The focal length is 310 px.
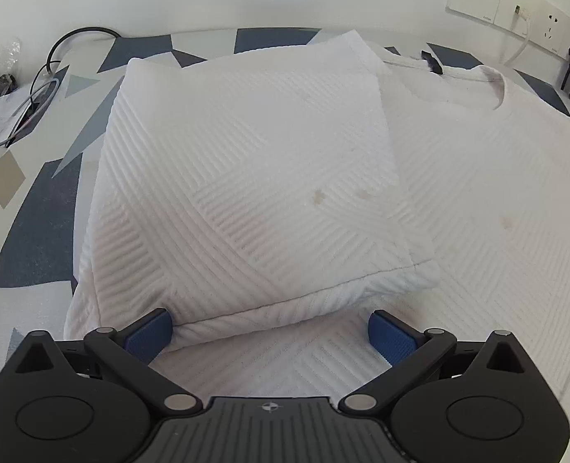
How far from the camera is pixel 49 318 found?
0.151 metres

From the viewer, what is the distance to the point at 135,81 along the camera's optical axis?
0.737 ft

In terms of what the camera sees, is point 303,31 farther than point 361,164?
Yes

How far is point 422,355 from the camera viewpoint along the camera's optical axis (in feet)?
0.263

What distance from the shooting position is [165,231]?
0.167 metres

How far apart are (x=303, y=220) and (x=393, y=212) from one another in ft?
0.192

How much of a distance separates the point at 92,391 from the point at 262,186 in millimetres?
157

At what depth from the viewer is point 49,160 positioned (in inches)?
9.32

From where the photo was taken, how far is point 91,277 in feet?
0.475

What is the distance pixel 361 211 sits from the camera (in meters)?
0.185

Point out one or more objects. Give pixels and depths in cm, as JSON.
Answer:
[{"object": "white ribbed-knit sweater", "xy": [475, 197], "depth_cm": 19.9}]

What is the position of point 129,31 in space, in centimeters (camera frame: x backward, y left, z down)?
(-34.2, 22.5, -29.9)

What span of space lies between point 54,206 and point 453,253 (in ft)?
0.984

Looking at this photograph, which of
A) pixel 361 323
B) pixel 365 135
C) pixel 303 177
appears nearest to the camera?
pixel 361 323

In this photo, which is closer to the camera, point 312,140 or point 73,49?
point 312,140

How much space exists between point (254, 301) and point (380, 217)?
9.2 centimetres

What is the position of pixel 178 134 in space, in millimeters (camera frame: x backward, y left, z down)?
(-206, 76, -71)

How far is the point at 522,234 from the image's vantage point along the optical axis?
184 millimetres
